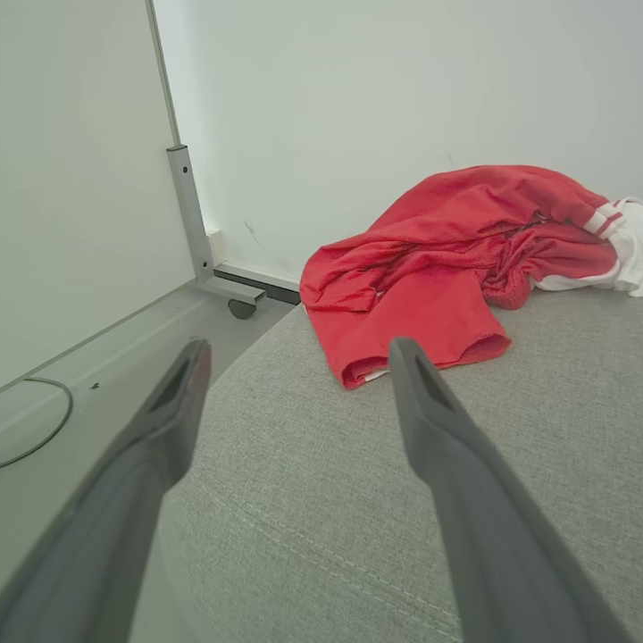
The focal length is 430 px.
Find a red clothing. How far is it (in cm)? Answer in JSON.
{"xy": [478, 233], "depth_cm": 33.7}
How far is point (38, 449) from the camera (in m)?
0.766
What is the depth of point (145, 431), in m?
0.078
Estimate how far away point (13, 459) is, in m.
0.748
